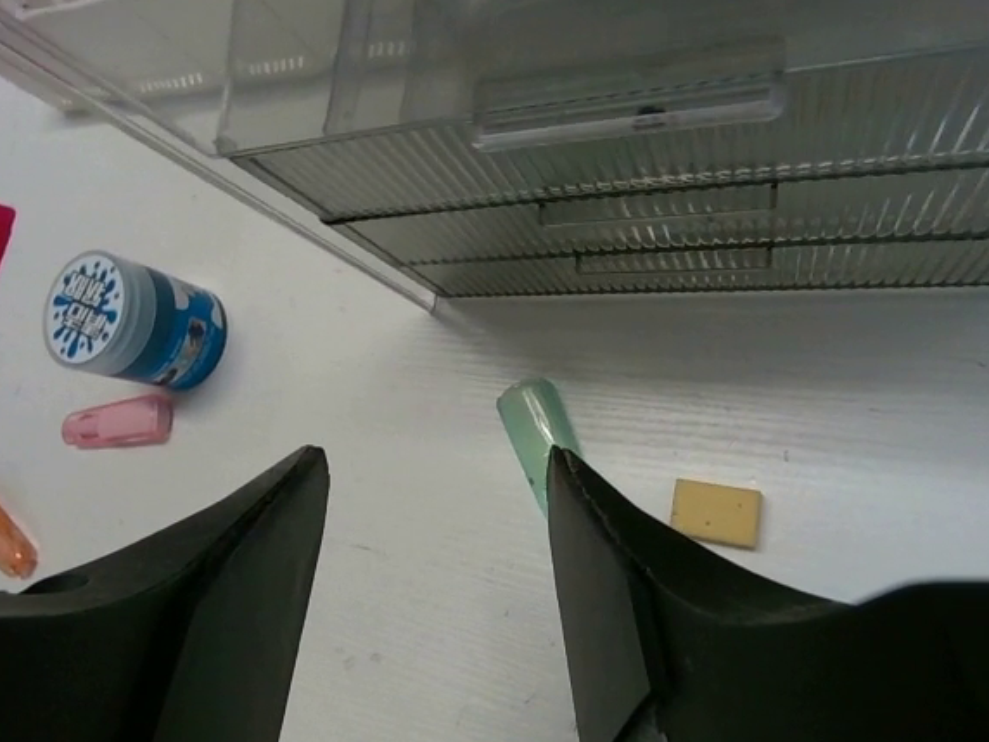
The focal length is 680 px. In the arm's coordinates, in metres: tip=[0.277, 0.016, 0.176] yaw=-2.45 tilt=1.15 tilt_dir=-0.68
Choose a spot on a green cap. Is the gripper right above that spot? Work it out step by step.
Green cap: at (535, 429)
Going straight down, the gripper lands at: (600, 501)
Offset right in the picture: about -0.026 m
Offset up in the picture: about 0.032 m
Picture right, in the arm's axes = (cos(yaw), sin(yaw)) = (cos(-2.45), sin(-2.45)) = (-0.770, -0.638)
Picture up, in the arm's axes = (-sin(yaw), cos(yaw)) = (0.638, -0.770)
Move = offset right * picture right + offset up * picture up = -0.026 * (-0.770, -0.638) + 0.032 * (0.638, -0.770) = (0.040, -0.008) m
New position = tip + move = (0.277, 0.016) + (0.040, -0.008) = (0.317, 0.008) m
Length of the move = sqrt(0.040^2 + (-0.008)^2) = 0.041 m
Lined up (within 0.02 m)? 0.041 >= 0.02, so no
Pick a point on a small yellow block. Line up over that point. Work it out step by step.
Small yellow block: at (716, 511)
Going straight down, the gripper lands at: (600, 501)
Offset right in the picture: about 0.049 m
Offset up in the picture: about -0.005 m
Picture right, in the arm's axes = (cos(yaw), sin(yaw)) = (cos(-2.45), sin(-2.45)) = (-0.770, -0.638)
Picture up, in the arm's axes = (-sin(yaw), cos(yaw)) = (0.638, -0.770)
Move = offset right * picture right + offset up * picture up = 0.049 * (-0.770, -0.638) + (-0.005) * (0.638, -0.770) = (-0.041, -0.027) m
New position = tip + move = (0.277, 0.016) + (-0.041, -0.027) = (0.236, -0.011) m
Length of the move = sqrt((-0.041)^2 + (-0.027)^2) = 0.049 m
Already lined up (within 0.02 m)? 0.049 >= 0.02, so no
